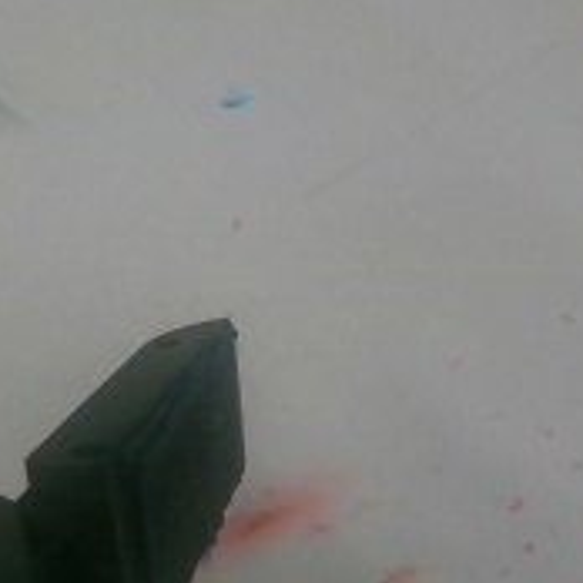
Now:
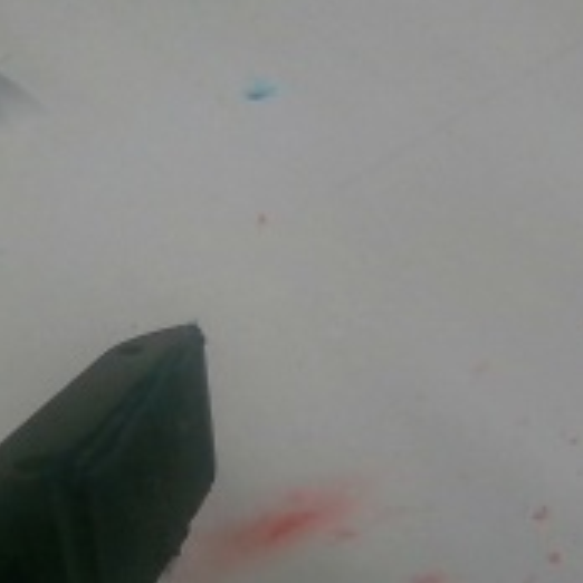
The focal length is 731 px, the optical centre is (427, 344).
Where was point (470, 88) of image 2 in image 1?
[446, 91]
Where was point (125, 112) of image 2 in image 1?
[101, 121]
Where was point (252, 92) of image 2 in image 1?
[228, 99]
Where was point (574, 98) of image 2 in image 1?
[551, 99]
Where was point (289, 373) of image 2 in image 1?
[264, 372]
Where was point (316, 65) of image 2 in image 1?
[292, 72]
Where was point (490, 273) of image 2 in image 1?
[466, 270]
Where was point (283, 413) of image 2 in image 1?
[257, 412]
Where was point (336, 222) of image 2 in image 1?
[311, 225]
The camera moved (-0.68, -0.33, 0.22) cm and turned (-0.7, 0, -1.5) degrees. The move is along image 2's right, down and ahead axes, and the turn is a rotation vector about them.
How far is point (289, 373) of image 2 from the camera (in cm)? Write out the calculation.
In image 1: (264, 372)
Lens distortion: small
Corrected for the turn = (264, 372) rotated by (0.7, 0, 1.5) degrees = (263, 359)
Shift in x = 263 - 289 = -26 px
Pixels from centre = 263 - 427 = -164 px
Depth = (focal length * move right - pixels from centre * move ahead) / shift = (731 * (-0.68) - (-164) * 0.22) / (-26) = (-497.08 - (-36.08)) / (-26) = -461 / (-26) = 17.7 cm
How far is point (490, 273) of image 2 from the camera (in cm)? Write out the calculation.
In image 1: (466, 270)
Lens distortion: small
Corrected for the turn = (466, 270) rotated by (0.7, 0, 1.5) degrees = (468, 262)
Shift in x = 468 - 490 = -22 px
Pixels from centre = 468 - 427 = 41 px
Depth = (focal length * move right - pixels from centre * move ahead) / shift = (731 * (-0.68) - 41 * 0.22) / (-22) = (-497.08 - 9.02) / (-22) = -506.1 / (-22) = 23.0 cm
